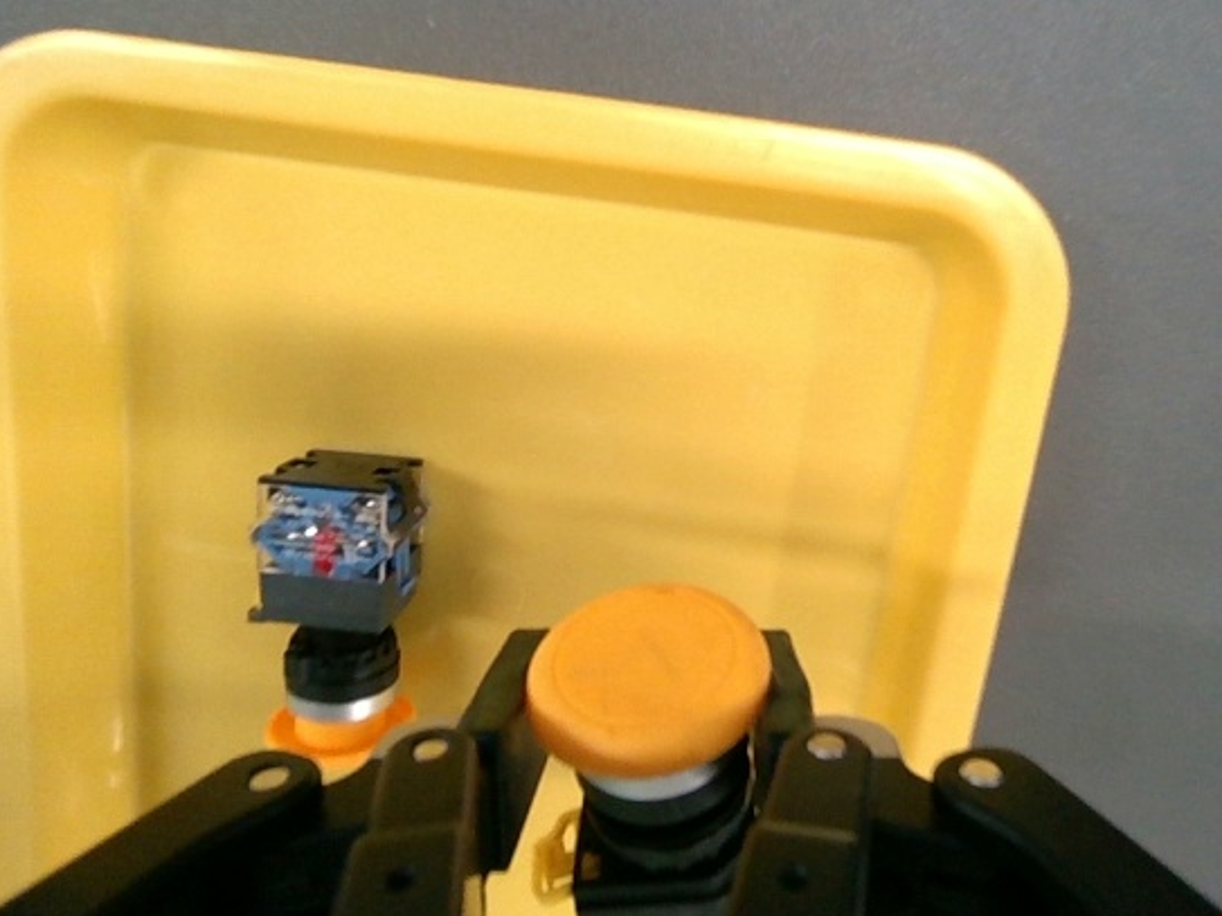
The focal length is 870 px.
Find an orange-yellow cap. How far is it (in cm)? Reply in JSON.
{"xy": [649, 683], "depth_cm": 13.0}
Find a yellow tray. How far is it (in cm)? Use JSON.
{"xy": [730, 356], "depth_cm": 23.7}
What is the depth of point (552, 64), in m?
0.225
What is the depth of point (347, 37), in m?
0.225
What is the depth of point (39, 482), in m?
0.225
